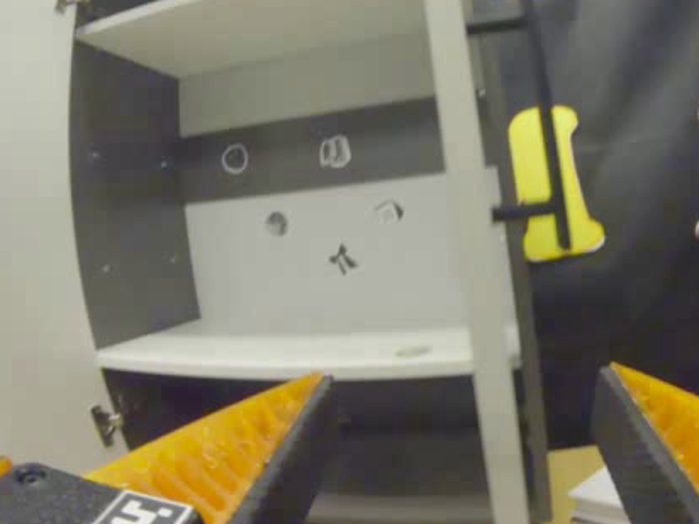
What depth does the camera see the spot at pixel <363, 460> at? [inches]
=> Roughly 32.0 in.
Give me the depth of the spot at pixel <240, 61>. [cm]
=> 80.6 cm from the camera.
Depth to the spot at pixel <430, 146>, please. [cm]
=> Its depth is about 73.6 cm.
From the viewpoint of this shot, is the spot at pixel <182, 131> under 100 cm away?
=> Yes
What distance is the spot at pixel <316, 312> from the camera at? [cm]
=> The spot at pixel <316, 312> sits about 82.8 cm away.
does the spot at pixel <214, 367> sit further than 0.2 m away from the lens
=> Yes
